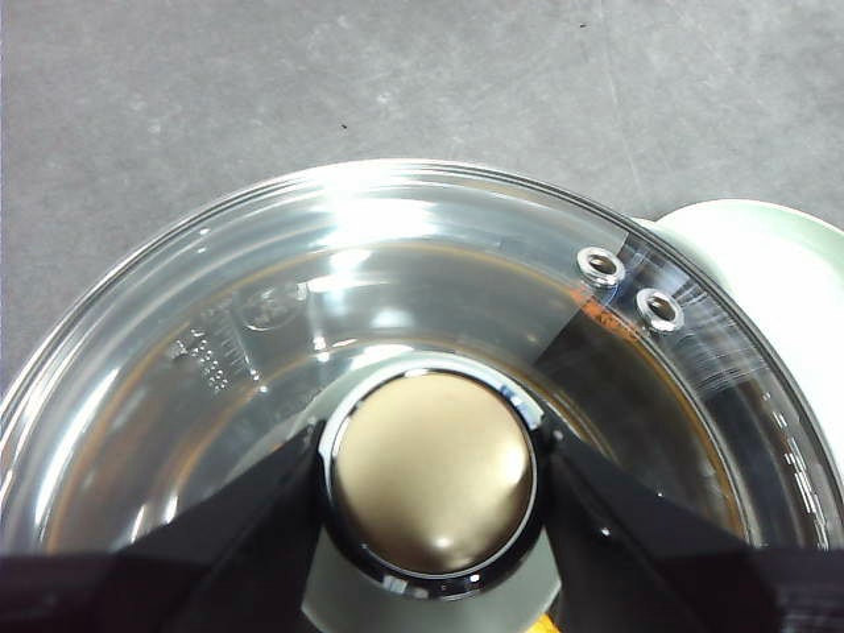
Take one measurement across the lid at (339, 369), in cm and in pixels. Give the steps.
Physical size ≈ 22.9 cm
Opposite edges: (25, 369), (782, 369)
Size in the image = 782 - 25 = 757 px
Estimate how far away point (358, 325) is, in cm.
20.8
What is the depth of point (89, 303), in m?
0.19
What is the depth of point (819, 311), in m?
0.38
